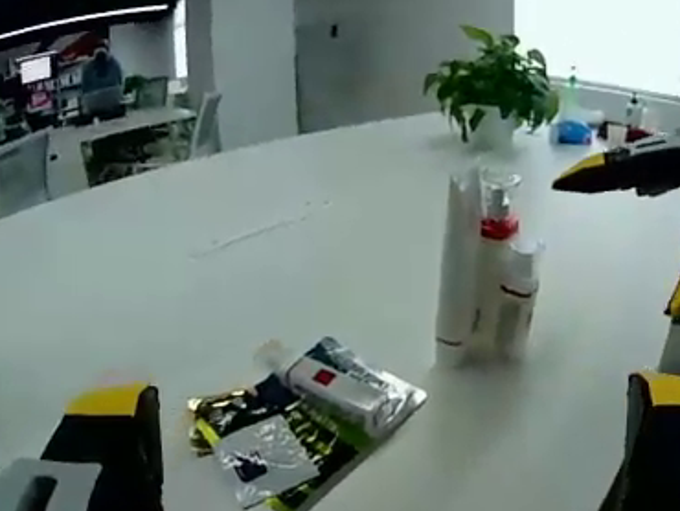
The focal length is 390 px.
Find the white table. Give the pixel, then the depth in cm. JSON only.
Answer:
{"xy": [219, 260], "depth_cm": 55.2}

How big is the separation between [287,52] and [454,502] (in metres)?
3.312

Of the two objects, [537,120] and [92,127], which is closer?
[537,120]

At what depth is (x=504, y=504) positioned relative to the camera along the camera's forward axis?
0.215 meters

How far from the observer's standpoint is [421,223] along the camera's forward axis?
626mm

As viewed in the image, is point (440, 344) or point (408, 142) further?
point (408, 142)

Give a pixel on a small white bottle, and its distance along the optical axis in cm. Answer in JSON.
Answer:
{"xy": [517, 296], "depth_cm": 30.0}

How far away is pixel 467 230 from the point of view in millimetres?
271

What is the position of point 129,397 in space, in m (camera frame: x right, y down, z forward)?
(-0.059, 0.041, 0.092)

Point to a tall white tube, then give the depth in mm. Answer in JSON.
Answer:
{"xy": [458, 269], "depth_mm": 285}

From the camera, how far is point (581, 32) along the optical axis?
177.4 centimetres

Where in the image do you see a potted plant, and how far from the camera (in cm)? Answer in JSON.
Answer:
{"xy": [491, 85], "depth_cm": 91.1}

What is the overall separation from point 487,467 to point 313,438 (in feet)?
0.438

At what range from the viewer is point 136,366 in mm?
359

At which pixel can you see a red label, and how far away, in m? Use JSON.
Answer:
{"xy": [329, 377], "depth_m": 0.301}

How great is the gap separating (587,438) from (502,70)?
3.150 ft

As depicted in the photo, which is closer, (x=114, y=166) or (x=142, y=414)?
(x=142, y=414)

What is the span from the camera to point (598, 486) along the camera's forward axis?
8.02 inches

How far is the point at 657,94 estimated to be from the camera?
5.160 feet

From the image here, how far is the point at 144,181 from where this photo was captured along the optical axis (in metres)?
0.936

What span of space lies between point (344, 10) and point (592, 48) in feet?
7.486

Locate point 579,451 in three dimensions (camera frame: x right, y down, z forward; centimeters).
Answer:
(17.8, 16.2, 23.6)
